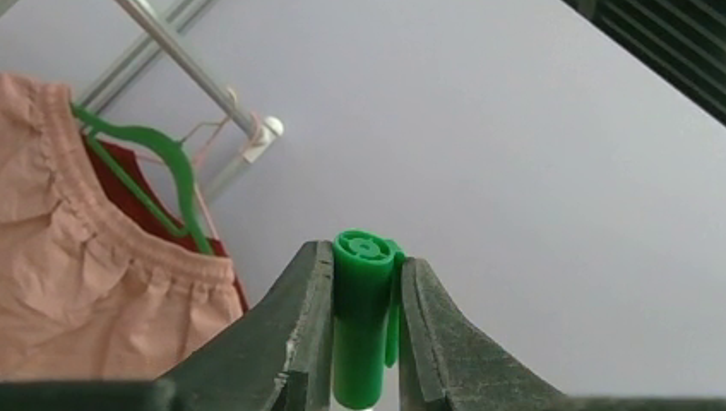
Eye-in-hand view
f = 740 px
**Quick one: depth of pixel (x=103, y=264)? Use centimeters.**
77.1

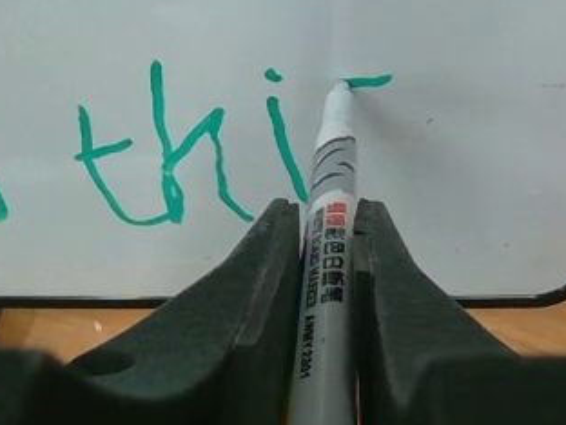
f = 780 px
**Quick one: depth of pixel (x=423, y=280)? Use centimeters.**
10.4

